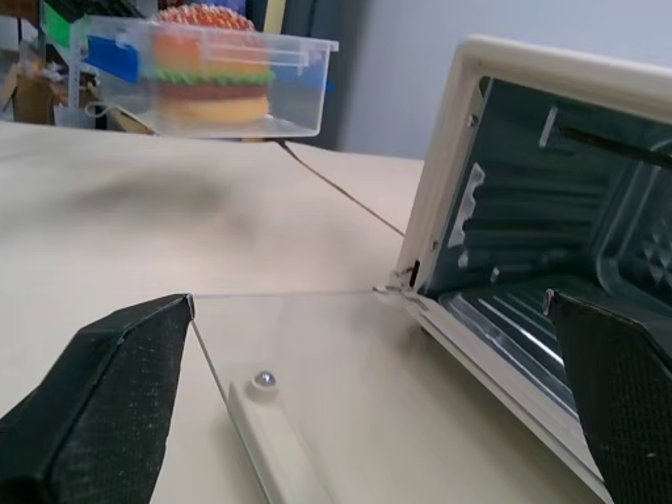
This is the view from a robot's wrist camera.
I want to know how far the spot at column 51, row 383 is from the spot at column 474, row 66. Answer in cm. 27cm
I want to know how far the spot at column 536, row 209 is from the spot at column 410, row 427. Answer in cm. 18cm
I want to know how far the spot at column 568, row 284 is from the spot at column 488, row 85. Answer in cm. 18cm
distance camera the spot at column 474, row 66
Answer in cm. 28cm
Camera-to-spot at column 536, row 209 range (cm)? 36cm
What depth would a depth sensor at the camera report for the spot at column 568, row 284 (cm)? 39cm
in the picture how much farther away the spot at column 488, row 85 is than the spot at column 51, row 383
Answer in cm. 22cm
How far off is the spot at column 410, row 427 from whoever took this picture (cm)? 26cm
